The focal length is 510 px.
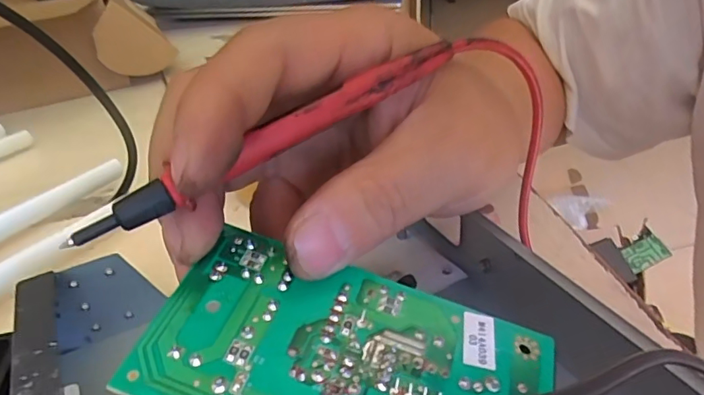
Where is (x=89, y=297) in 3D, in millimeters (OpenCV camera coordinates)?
(-111, 42, 215)

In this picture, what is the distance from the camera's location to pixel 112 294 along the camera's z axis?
219mm

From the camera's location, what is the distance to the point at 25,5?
46.7 cm

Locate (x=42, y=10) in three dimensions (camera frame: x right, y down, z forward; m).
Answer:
(-0.288, -0.174, 0.474)

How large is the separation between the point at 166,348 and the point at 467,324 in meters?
0.074

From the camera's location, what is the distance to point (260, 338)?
121 mm

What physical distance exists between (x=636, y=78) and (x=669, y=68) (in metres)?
0.018

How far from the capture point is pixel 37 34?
0.211 metres

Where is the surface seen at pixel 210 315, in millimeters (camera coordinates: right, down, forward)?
(-34, 28, 123)

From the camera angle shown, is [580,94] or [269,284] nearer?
[269,284]

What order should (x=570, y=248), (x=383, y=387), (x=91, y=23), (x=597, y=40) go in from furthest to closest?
(x=91, y=23) > (x=597, y=40) > (x=570, y=248) > (x=383, y=387)

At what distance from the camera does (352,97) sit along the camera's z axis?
136mm

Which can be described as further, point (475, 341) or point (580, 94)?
point (580, 94)

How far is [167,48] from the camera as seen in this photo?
1.658 ft

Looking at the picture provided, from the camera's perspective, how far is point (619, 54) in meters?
0.283

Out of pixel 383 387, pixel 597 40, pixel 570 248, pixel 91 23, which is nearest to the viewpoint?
pixel 383 387

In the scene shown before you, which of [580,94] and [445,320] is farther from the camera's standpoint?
[580,94]

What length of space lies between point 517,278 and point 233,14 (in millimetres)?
576

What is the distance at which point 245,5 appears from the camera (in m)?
0.643

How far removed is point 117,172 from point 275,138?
24.4 centimetres

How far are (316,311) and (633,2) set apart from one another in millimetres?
244

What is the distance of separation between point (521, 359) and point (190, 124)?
3.83 inches

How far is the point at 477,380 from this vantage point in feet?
0.399
